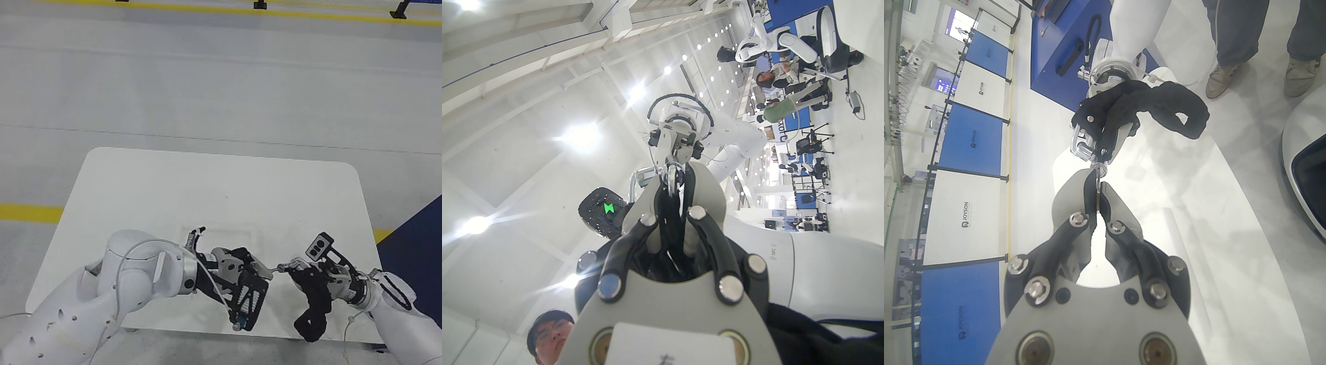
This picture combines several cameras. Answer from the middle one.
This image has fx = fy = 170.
Query: Which would the camera see as farther away: the point at [785, 234] or the point at [718, 76]?
(1) the point at [718, 76]
(2) the point at [785, 234]
Result: 1
Query: Tell me how far into the scene the point at [549, 79] sits, measured from the camera.
(1) 1.8 meters
(2) 3.0 meters
Result: 2
Query: Quick one: depth of the point at [670, 36]?
(1) 5.2 meters
(2) 2.8 meters
Result: 1
